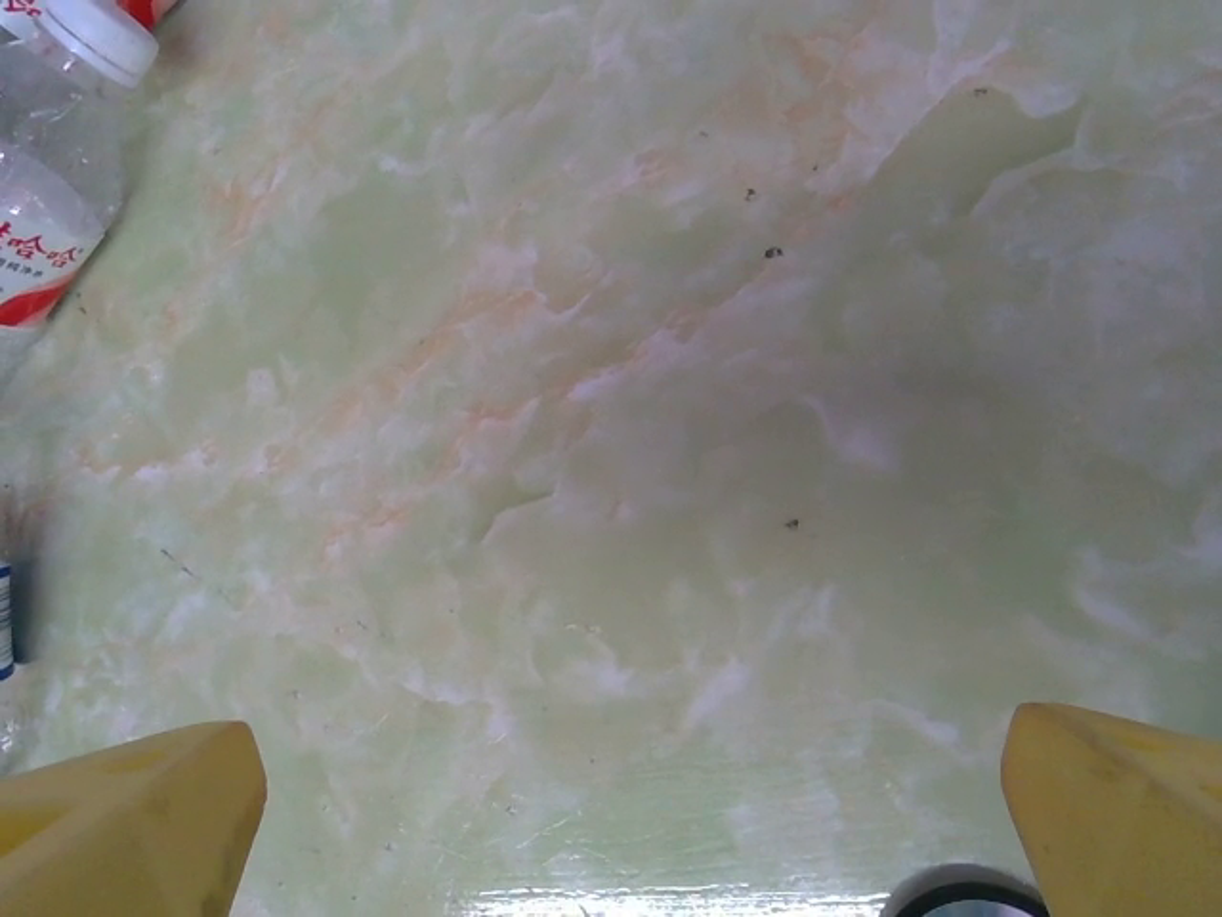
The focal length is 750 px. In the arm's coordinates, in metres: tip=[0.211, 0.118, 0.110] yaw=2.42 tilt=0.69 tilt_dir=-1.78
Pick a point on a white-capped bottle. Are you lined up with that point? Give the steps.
White-capped bottle: pixel (69, 75)
Spot straight below the gripper: (780, 660)
Gap right in the picture ~ -0.234 m
Gap up in the picture ~ 0.203 m
Picture right, in the arm's axes = (cos(yaw), sin(yaw)) = (cos(2.42), sin(2.42)) = (-0.751, 0.661)
Picture up, in the arm's axes = (-sin(yaw), cos(yaw)) = (-0.661, -0.751)
Move = gap right * picture right + gap up * picture up = -0.234 * (-0.751, 0.661) + 0.203 * (-0.661, -0.751) = (0.042, -0.307) m
Target = tip + move = (0.211, 0.118) + (0.042, -0.307) = (0.253, -0.189) m
Distance to move = sqrt(0.042**2 + (-0.307)**2) = 0.310 m
Lined up (within 0.02 m)? 0.310 >= 0.02, so no
